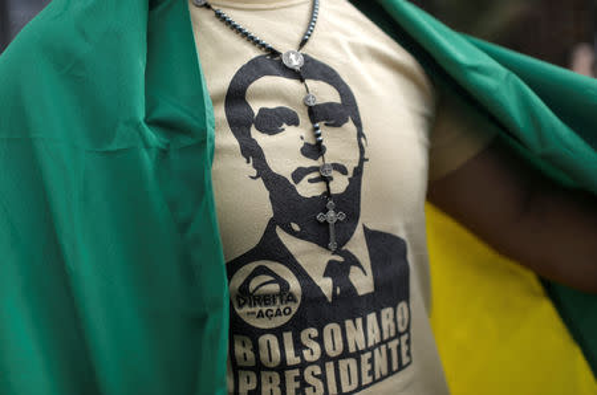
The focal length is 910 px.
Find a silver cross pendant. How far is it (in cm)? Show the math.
Position in the image: (331, 222)
Endpoints: (331, 199), (332, 251)
Span in the image = sqrt((332 - 331)^2 + (251 - 199)^2) = 52 px
Actual span ≈ 5.5 cm
Depth = focal length * actual span / span in the image = 910 * 5.5 / 52 = 96.2 cm
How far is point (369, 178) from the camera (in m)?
0.99
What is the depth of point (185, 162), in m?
0.93
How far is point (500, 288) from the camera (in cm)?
127.4
